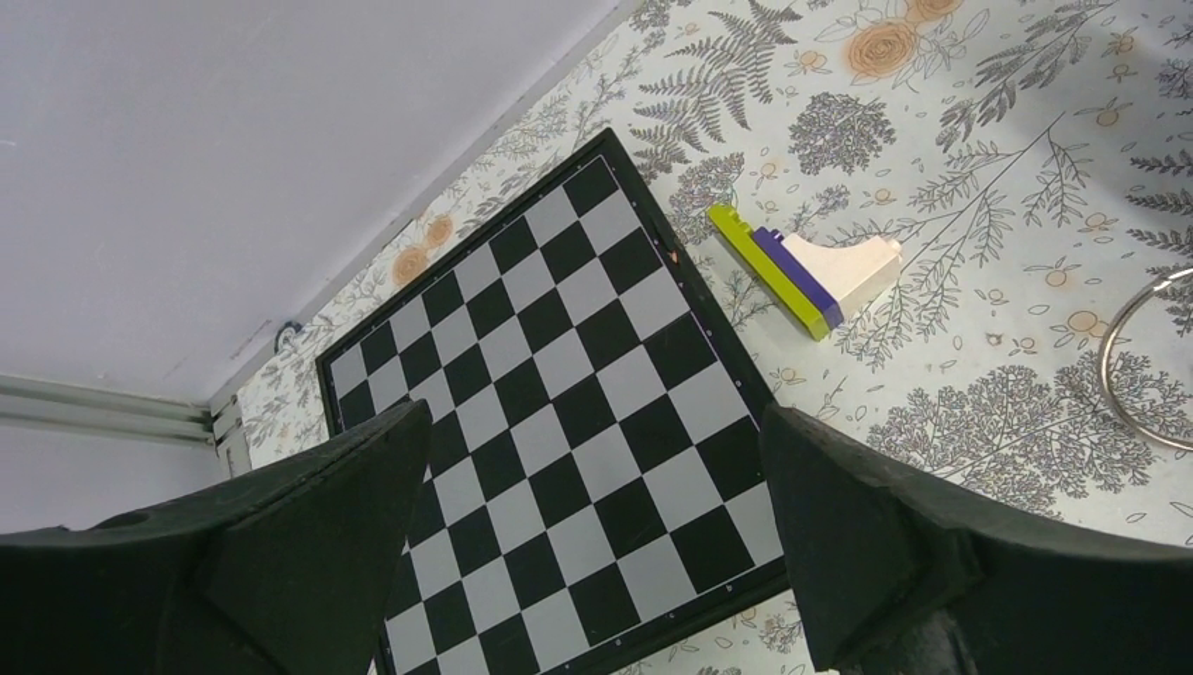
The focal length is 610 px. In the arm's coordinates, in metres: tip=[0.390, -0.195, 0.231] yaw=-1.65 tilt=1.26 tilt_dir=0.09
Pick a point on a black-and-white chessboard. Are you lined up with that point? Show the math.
Black-and-white chessboard: pixel (594, 540)
Spot straight below the gripper: (779, 498)
Offset right in the picture ≈ -0.104 m
Offset up in the picture ≈ -0.020 m
Picture right, in the arm's axes = (cos(yaw), sin(yaw)) = (cos(-1.65), sin(-1.65)) = (-0.079, -0.997)
Picture up, in the arm's axes = (-sin(yaw), cos(yaw)) = (0.997, -0.079)
Move = offset right · picture right + offset up · picture up = -0.104 · (-0.079, -0.997) + (-0.020) · (0.997, -0.079) = (-0.012, 0.105) m
Goal = tip + move = (0.390, -0.195) + (-0.012, 0.105) = (0.378, -0.090) m
Distance to move = √((-0.012)² + 0.105²) = 0.106 m
Lined up (within 0.02 m)? 0.106 ≥ 0.02, so no
